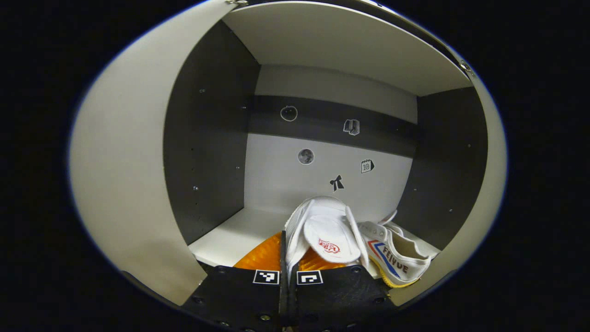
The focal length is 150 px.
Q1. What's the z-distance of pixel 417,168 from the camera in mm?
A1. Around 303 mm

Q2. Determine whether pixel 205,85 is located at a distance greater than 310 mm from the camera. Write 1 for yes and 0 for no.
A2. 0

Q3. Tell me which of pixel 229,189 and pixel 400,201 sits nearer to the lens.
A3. Pixel 229,189

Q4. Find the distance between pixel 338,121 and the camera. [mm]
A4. Around 328 mm

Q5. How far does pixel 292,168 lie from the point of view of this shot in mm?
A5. Around 373 mm

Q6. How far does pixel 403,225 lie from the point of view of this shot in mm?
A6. Around 305 mm

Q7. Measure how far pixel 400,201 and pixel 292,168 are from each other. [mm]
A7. Around 352 mm

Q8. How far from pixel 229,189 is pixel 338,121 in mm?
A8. Around 309 mm

